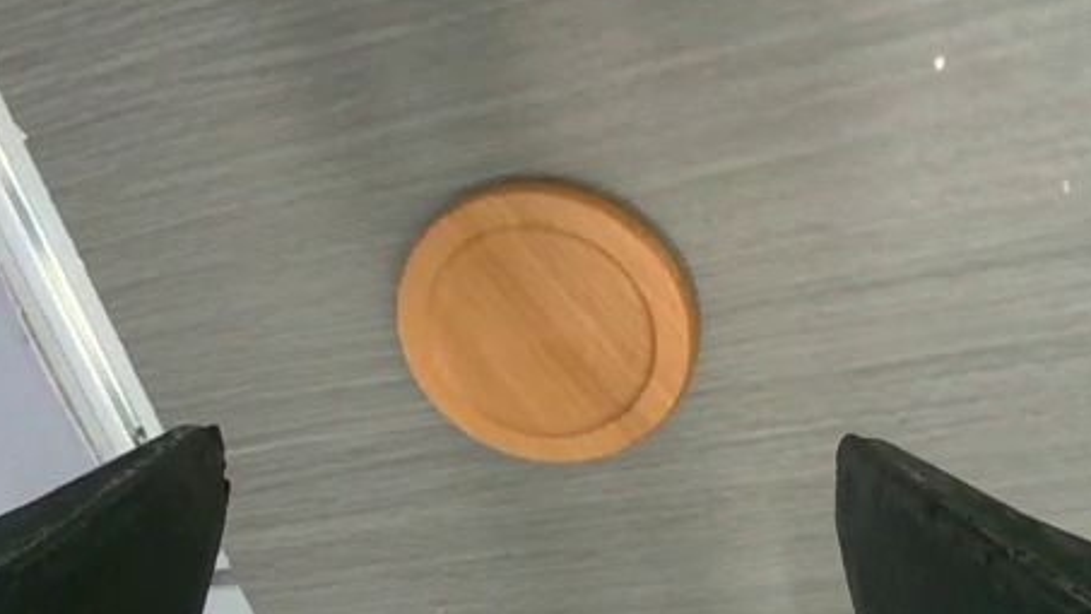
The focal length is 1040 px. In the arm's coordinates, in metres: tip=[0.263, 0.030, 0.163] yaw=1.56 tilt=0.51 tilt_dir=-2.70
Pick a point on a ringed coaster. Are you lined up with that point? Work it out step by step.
Ringed coaster: at (547, 321)
Going straight down, the gripper lands at: (666, 167)
Error right in the picture: about -0.031 m
Error up in the picture: about -0.047 m
Picture right, in the arm's axes = (cos(yaw), sin(yaw)) = (cos(1.56), sin(1.56)) = (0.011, 1.000)
Picture up, in the arm's axes = (-sin(yaw), cos(yaw)) = (-1.000, 0.011)
Move = error right * picture right + error up * picture up = -0.031 * (0.011, 1.000) + (-0.047) * (-1.000, 0.011) = (0.047, -0.032) m
New position = tip + move = (0.263, 0.030) + (0.047, -0.032) = (0.310, -0.002) m
Distance to move = sqrt(0.047^2 + (-0.032)^2) = 0.057 m
Lined up (within 0.02 m)? 0.057 >= 0.02, so no
